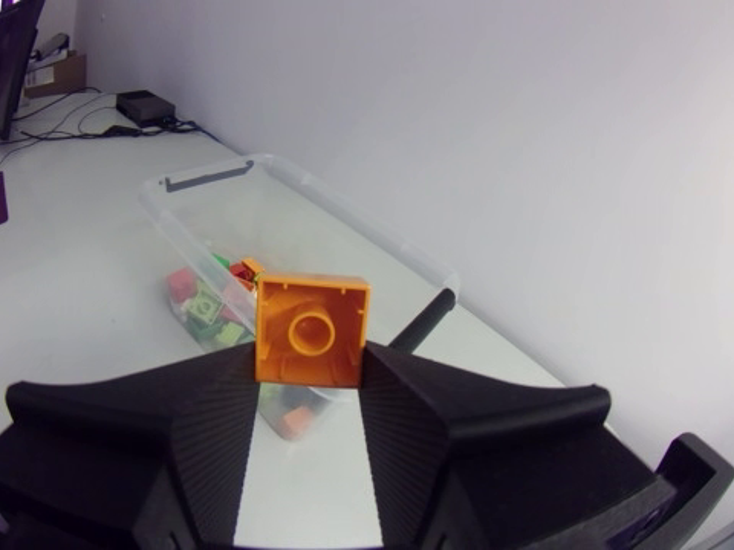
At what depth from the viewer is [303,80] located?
0.611m

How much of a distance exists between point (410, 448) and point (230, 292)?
19.3cm

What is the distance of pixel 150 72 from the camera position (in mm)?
891

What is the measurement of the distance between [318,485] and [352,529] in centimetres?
5.9

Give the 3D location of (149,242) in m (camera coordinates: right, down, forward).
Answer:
(-0.333, -0.048, 0.459)

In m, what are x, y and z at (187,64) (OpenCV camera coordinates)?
(-0.502, -0.615, 0.776)

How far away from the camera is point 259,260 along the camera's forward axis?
46.4 cm

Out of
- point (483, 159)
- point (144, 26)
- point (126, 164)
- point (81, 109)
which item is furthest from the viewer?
point (144, 26)

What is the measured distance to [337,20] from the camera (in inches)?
20.24

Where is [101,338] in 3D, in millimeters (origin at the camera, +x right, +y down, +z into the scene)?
(-304, 80, 314)

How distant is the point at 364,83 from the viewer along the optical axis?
549 mm

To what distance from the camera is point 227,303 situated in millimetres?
225

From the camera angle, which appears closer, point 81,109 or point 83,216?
point 83,216

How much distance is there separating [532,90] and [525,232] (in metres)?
0.218

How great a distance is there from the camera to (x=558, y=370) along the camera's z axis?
0.552 metres

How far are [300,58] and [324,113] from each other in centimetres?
13.3

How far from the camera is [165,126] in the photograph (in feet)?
2.566

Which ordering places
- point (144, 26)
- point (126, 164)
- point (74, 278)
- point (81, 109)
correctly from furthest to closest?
point (144, 26), point (81, 109), point (126, 164), point (74, 278)

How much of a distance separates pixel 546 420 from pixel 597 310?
56.1 centimetres

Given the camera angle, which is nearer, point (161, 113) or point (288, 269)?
point (288, 269)

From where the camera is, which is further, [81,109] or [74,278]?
[81,109]

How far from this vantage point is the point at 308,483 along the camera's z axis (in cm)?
29.5

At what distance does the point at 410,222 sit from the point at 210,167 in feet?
1.223
